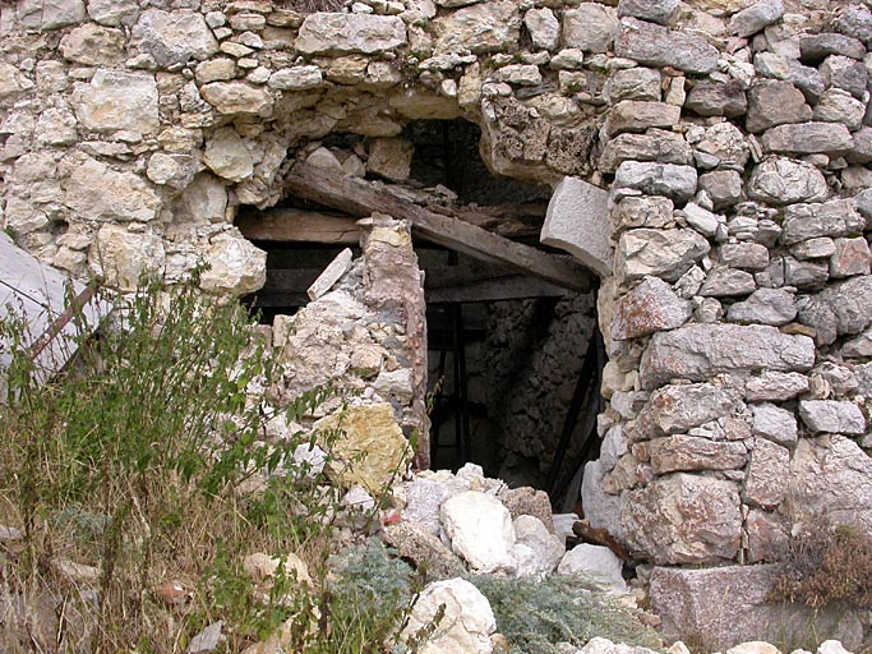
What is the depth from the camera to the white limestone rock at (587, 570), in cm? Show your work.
Opposite edges: (558, 565), (626, 587)
True span across the line of sight ≈ 32.8 cm
Apparent span = √((626 − 558)² + (587 − 565)²) = 71 px
Focal length ≈ 890 px
Depth = focal length × true span / apparent span = 890 × 32.8 / 71 = 411.2 cm
